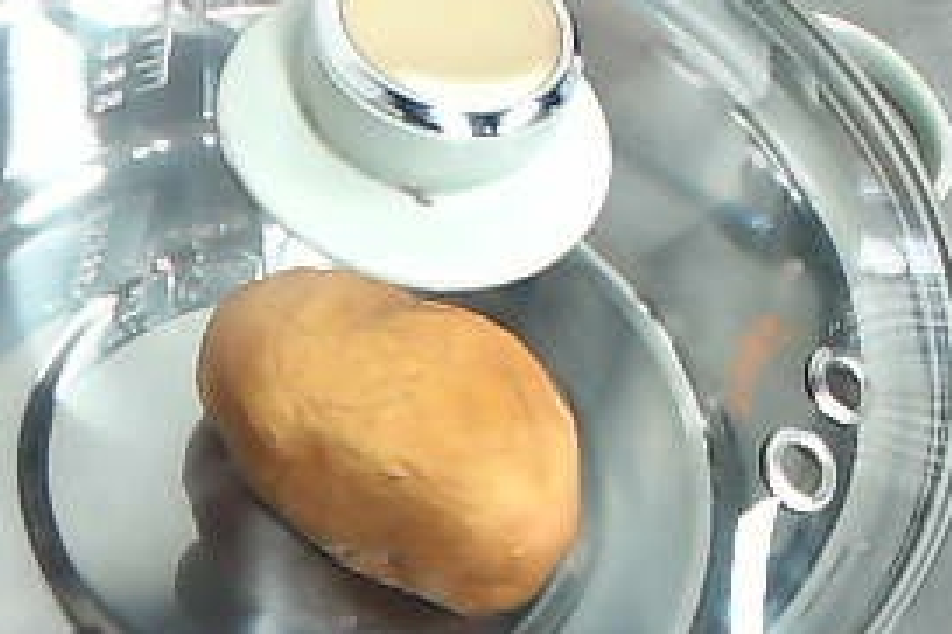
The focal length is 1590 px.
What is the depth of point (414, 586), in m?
0.35
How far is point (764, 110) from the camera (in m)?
0.38
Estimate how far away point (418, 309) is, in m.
0.35
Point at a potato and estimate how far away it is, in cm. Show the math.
Position in the image: (407, 436)
Edge pixels: (200, 356), (580, 508)
Size in the image = √((580 - 200)² + (508 - 356)²) = 409 px
Actual size ≈ 8.9 cm
Depth = focal length · actual size / size in the image = 1590 · 8.9 / 409 = 34.6 cm
